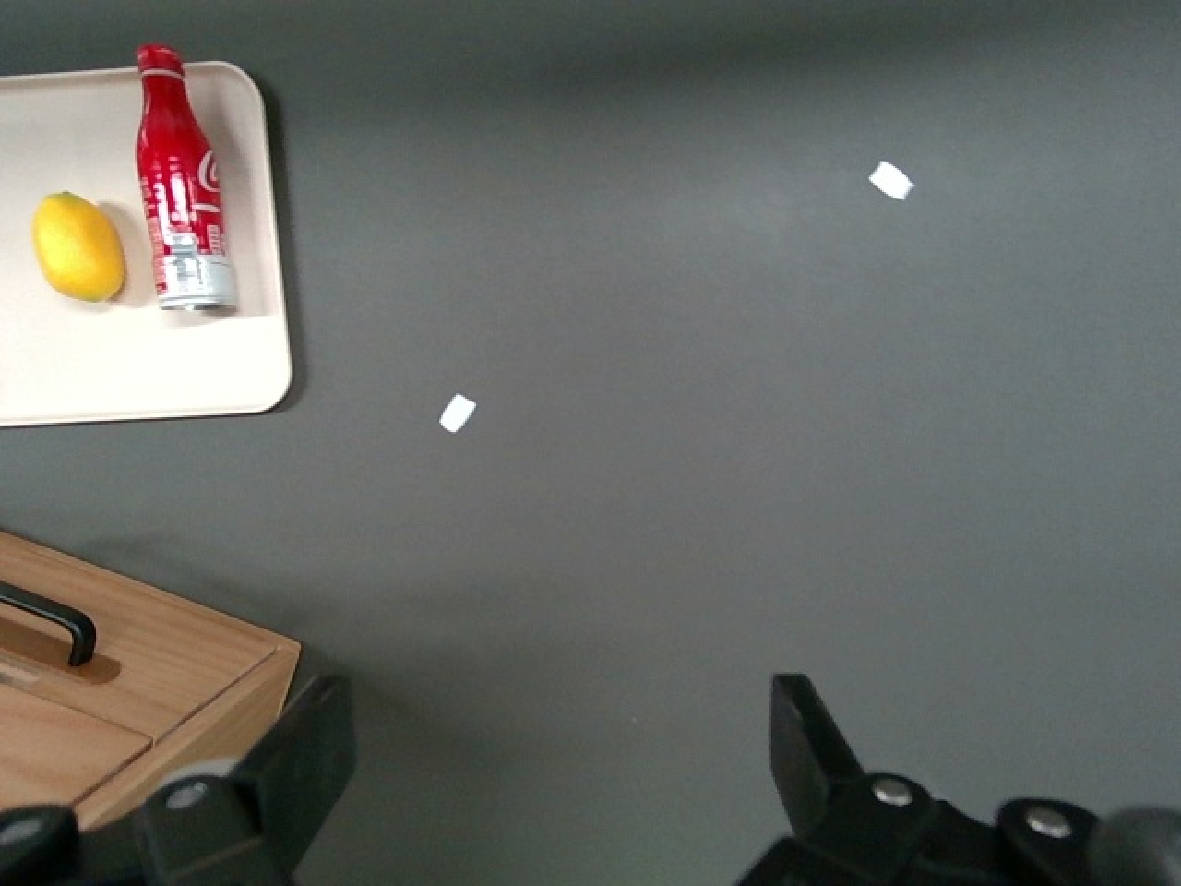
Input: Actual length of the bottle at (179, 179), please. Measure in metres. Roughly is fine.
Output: About 0.19m, I think.
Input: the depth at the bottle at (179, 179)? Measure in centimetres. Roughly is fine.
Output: Roughly 51cm from the viewpoint.
